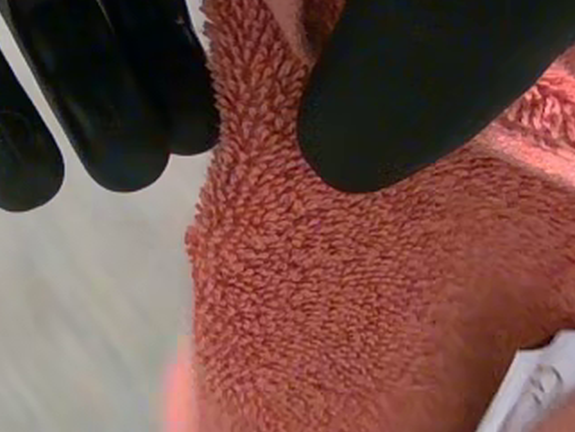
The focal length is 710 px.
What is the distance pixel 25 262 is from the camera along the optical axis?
21.23 inches

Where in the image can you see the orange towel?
[350, 302]

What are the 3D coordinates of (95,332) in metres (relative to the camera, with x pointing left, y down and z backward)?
(0.153, 0.093, -0.552)

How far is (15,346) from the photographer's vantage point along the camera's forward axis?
0.53 metres

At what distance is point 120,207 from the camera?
1.852 feet

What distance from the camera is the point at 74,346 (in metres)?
0.55

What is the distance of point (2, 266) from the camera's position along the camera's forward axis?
534 mm

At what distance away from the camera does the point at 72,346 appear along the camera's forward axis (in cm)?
54.5

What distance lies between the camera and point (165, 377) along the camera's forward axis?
0.56 m

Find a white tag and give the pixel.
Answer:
(523, 413)

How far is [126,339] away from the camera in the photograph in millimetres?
559
